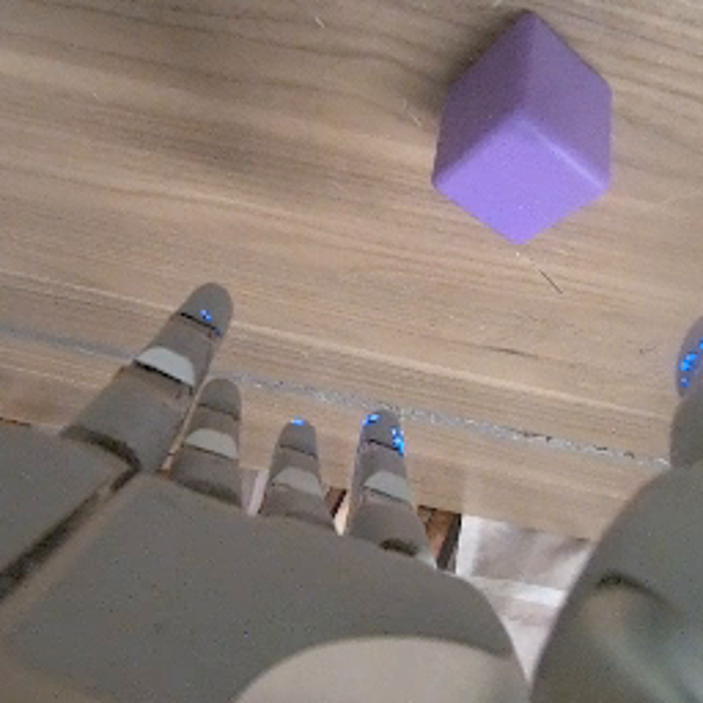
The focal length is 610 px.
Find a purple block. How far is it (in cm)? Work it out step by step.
Pixel: (525, 124)
Opposite edges: (460, 205), (594, 71)
Size in pixels = √((594 - 460)² + (205 - 71)²) = 190 px
Physical size ≈ 5.7 cm
Distance from the camera = focal length × physical size / size in pixels = 610 × 5.7 / 190 = 18.3 cm
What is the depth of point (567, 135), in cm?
17.7
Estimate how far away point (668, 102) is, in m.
0.21
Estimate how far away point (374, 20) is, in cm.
19.9
